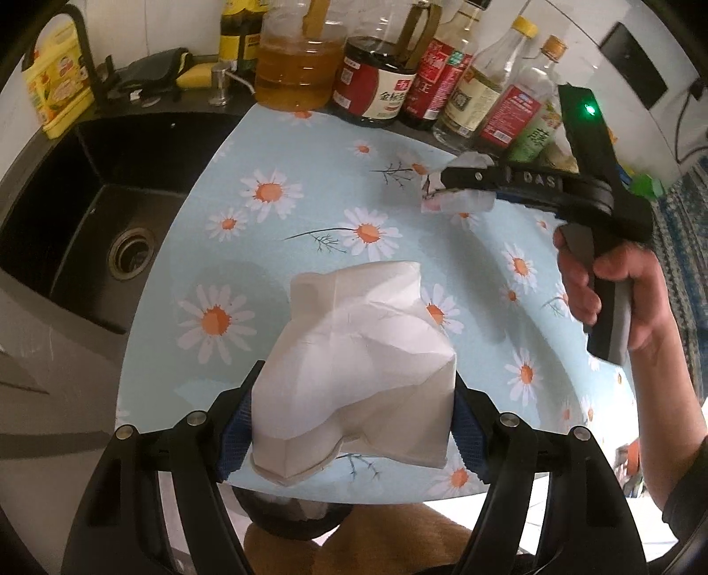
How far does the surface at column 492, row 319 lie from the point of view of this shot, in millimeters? 258 mm
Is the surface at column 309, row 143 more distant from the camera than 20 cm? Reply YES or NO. YES
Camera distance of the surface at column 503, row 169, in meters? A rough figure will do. 0.14 m
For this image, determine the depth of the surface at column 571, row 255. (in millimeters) 164 mm
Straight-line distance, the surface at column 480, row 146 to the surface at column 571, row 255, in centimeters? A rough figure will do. 29 cm
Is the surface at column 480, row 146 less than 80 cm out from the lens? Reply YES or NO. YES
